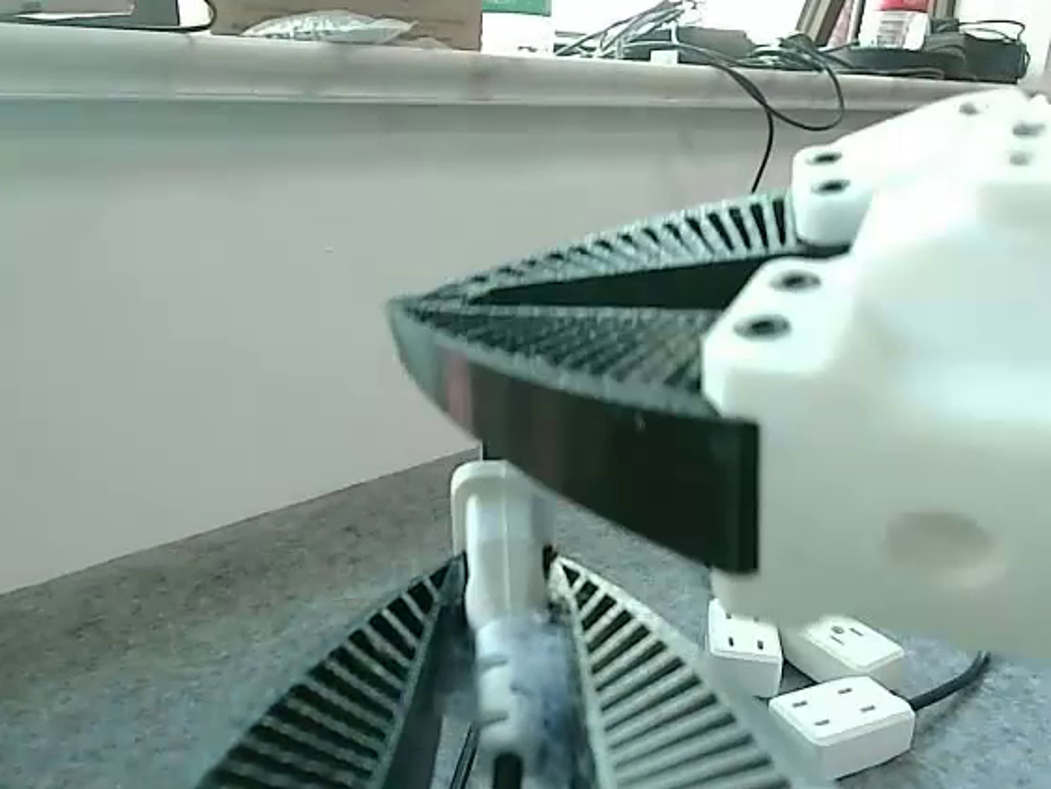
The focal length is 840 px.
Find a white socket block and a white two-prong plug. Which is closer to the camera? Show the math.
White socket block: pixel (849, 720), depth: about 30.8 cm
White two-prong plug: pixel (829, 649), depth: about 35.3 cm
Comparison: 30.8 < 35.3
Closer: white socket block
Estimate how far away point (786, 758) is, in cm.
8.6
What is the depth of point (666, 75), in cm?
55.7
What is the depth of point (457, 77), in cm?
46.1
